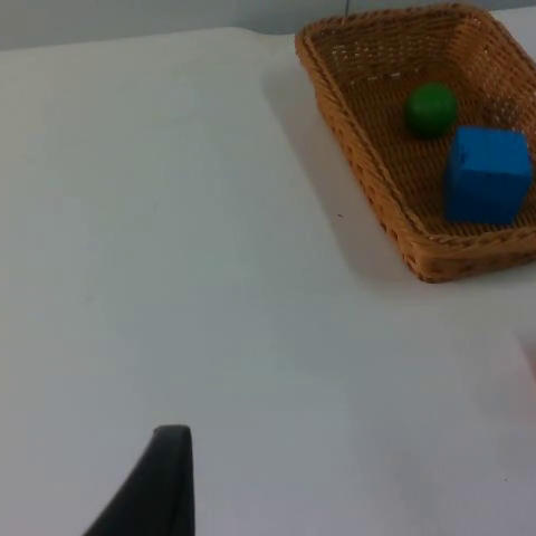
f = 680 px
> Pushing the basket at column 373, row 168 from its left side in the image, would it travel toward the middle or the edge of the photo?
The edge.
> For someone being photographed and looking back at this camera, is the basket at column 373, row 168 on their left or right?
Left.
